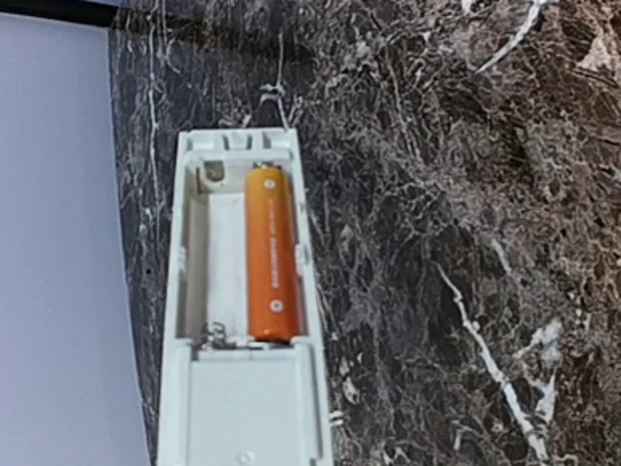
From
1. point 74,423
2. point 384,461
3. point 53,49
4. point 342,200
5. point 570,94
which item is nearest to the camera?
point 570,94

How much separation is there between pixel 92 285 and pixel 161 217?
178 mm

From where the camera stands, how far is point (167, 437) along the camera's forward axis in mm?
85

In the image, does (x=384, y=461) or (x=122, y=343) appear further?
(x=122, y=343)

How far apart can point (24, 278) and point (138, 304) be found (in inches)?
6.13

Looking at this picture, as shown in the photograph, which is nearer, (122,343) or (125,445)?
(125,445)

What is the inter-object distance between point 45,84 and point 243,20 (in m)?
0.455

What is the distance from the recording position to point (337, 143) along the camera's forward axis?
1.102 feet

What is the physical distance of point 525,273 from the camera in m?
0.230

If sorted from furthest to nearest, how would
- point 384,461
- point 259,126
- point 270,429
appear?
point 259,126, point 384,461, point 270,429

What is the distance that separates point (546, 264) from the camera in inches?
8.73

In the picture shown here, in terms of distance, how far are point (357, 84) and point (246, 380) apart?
260 mm

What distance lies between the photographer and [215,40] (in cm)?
47.5

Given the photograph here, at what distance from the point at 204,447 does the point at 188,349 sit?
18 millimetres

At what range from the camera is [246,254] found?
0.370 ft

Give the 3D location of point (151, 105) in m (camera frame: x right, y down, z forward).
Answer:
(-0.182, -0.147, 0.605)

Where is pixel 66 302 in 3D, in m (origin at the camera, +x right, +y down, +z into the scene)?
(-0.301, 0.090, 0.633)

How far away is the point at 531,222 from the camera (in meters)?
0.228

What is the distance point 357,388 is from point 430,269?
8.9 cm

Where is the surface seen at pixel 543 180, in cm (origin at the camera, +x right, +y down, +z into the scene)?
(10.1, -2.1, 22.4)

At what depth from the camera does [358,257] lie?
31.9 centimetres

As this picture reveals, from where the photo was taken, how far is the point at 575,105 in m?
0.210
